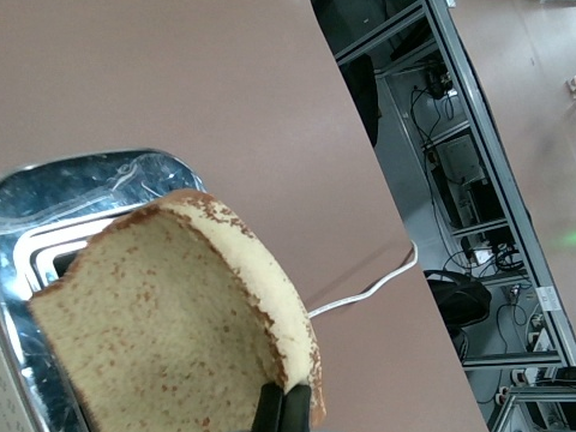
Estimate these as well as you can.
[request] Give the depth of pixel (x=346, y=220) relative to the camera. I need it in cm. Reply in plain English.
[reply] 71.9cm, roughly.
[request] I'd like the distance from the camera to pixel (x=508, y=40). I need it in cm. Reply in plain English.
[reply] Maybe 154.6cm.
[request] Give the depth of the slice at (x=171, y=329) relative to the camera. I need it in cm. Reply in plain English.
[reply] It's roughly 18.3cm from the lens.
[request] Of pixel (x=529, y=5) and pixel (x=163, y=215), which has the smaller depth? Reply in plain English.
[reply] I'd say pixel (x=163, y=215).
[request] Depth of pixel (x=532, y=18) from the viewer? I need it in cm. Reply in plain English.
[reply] Approximately 185.1cm.
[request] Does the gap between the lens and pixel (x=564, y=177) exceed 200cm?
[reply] No
